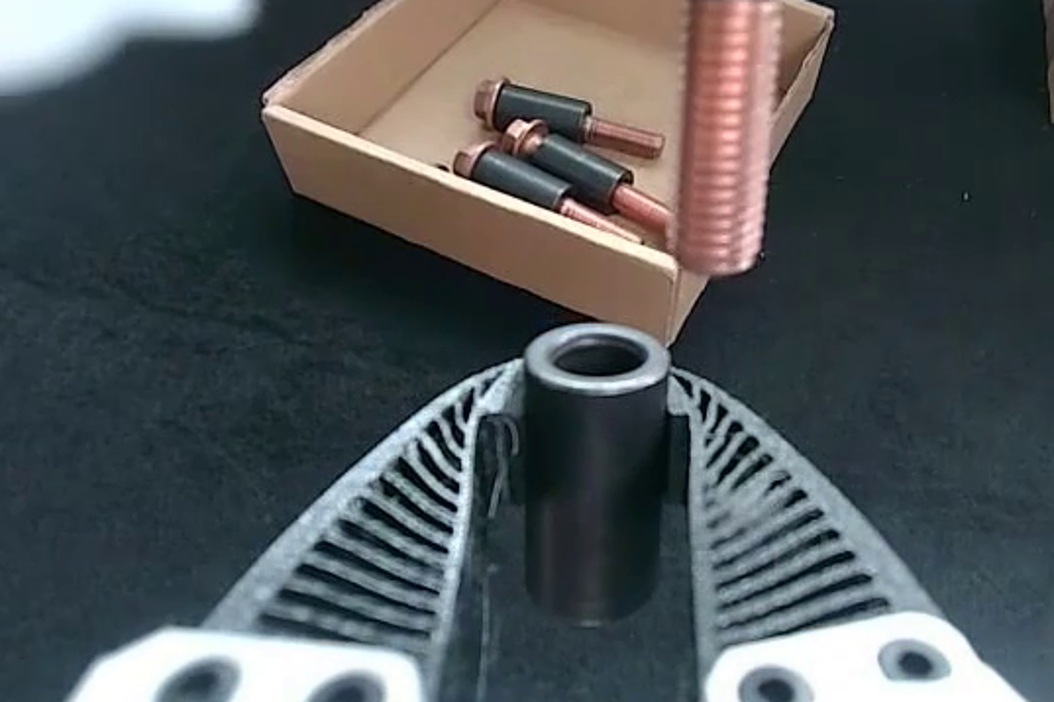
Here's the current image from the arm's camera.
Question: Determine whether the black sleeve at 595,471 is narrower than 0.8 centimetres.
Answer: no

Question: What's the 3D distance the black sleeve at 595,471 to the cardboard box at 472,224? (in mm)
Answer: Approximately 183 millimetres.

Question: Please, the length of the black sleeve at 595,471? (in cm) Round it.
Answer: Roughly 4 centimetres.

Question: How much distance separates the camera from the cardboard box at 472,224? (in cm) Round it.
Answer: Estimated at 29 centimetres.

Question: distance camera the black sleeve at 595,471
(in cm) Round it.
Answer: Maybe 12 centimetres.

